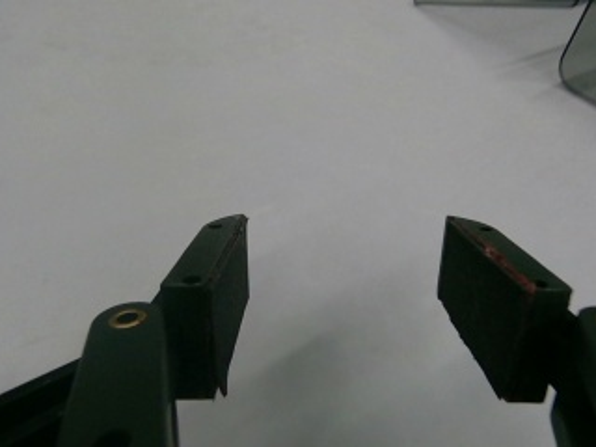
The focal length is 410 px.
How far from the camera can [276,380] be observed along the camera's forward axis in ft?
0.395

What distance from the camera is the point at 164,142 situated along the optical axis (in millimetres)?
191

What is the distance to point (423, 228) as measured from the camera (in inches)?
6.30

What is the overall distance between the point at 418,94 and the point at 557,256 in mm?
114

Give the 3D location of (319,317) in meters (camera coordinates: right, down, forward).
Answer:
(0.007, 0.031, 0.134)

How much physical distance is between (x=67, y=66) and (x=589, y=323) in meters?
0.269

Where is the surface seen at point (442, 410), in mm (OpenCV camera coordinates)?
(42, 54, 115)

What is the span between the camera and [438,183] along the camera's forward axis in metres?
0.176

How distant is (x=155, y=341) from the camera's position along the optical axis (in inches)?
2.44

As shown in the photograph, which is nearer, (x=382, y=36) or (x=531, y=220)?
(x=531, y=220)

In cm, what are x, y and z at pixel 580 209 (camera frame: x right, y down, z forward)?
(12.0, -0.6, 16.8)

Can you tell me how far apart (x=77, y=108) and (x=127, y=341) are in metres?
0.185

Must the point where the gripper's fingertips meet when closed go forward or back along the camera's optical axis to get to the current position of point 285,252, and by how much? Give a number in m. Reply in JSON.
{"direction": "forward", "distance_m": 0.038}

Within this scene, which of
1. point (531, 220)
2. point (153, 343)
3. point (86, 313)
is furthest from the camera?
point (531, 220)

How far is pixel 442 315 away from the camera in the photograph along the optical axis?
5.32 inches

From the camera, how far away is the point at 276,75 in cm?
23.2

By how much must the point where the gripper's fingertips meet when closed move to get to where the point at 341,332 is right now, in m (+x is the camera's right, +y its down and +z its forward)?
(0.002, 0.028, 0.017)

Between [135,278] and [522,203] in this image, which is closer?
[135,278]

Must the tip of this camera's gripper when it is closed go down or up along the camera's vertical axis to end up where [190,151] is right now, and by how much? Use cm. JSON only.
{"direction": "up", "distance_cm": 4.1}

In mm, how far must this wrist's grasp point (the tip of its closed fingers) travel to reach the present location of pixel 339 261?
36

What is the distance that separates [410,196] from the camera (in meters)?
0.171

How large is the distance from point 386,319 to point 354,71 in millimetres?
158

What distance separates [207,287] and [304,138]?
0.136 metres

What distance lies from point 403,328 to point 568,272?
0.070 meters

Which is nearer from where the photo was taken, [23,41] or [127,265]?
[127,265]

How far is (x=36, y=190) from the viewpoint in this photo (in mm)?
169

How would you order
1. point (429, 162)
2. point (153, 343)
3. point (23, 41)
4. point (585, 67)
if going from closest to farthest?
1. point (153, 343)
2. point (429, 162)
3. point (585, 67)
4. point (23, 41)
